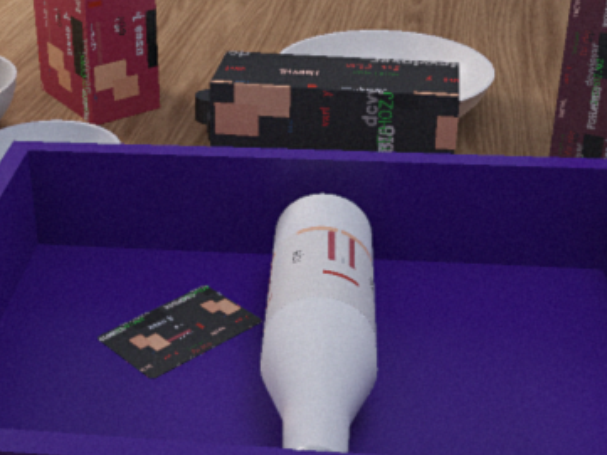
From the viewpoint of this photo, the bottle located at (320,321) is 55.4 cm away.
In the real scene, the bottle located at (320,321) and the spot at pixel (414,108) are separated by 23.8 cm, point to point.
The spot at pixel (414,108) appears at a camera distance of 74.3 cm.
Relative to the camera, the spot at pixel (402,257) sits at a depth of 72.3 cm.
